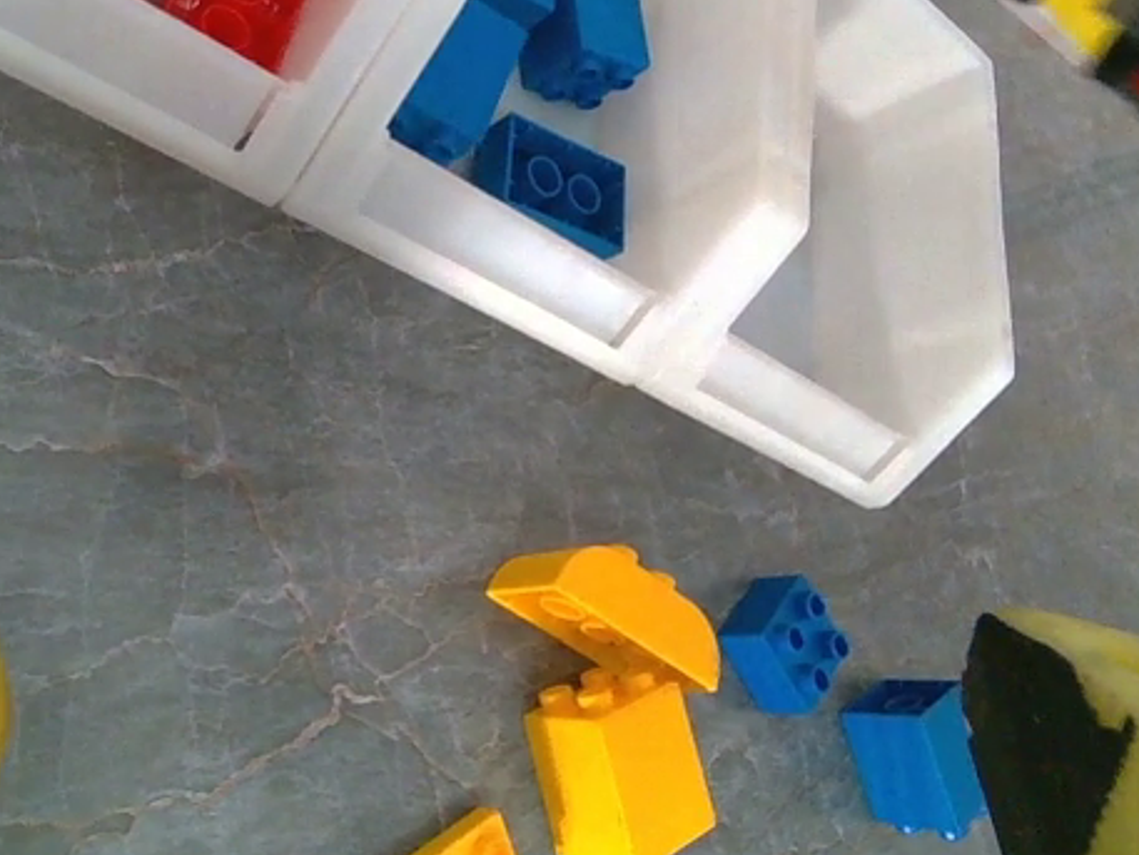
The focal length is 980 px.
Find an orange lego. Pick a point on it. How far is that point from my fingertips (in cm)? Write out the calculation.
Where the fingertips would meet: at (478, 664), depth ≈ 9.4 cm
Orange lego: at (596, 599), depth ≈ 25.8 cm
Ahead = object depth - fingertip depth = 25.8 - 9.4 = 16.4 cm
Right of the fingertips ≈ 3.3 cm
Down from the fingertips ≈ 4.4 cm
Total distance = √(ahead² + right² + down²) = √(16.4² + 3.3² + 4.4²) = 17.3 cm
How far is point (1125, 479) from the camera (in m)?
0.533
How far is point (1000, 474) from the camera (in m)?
0.457
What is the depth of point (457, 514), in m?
0.278
